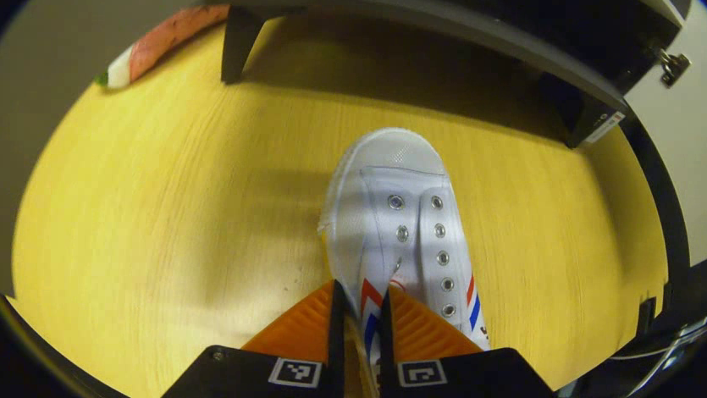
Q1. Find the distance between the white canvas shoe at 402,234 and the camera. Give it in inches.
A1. The camera is 6.0 inches from the white canvas shoe at 402,234.

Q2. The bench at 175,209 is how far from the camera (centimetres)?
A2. 17.1 centimetres.

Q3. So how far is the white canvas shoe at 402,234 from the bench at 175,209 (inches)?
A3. Looks like 6.4 inches.

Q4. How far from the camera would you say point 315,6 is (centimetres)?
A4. It's about 14.3 centimetres away.

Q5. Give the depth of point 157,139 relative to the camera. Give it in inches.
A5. About 7.5 inches from the camera.

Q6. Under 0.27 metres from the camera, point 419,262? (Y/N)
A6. Y

